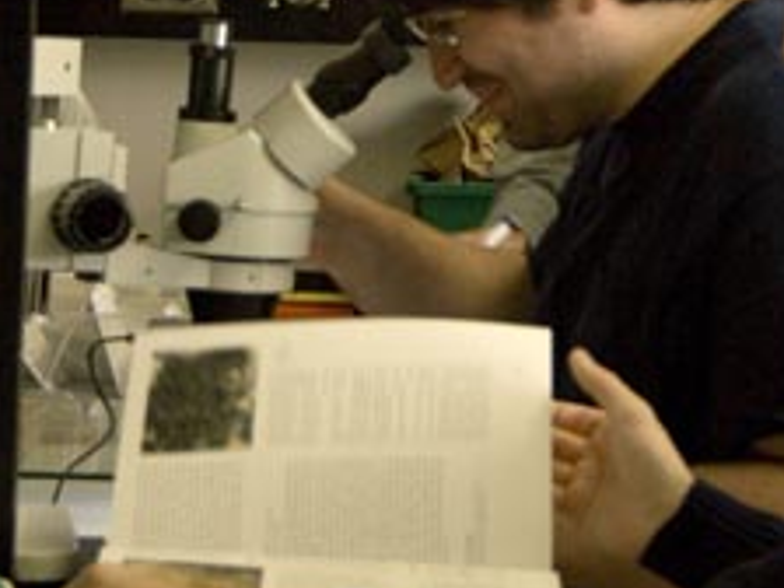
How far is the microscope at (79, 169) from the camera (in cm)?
229.4
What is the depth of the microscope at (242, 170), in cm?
229.6
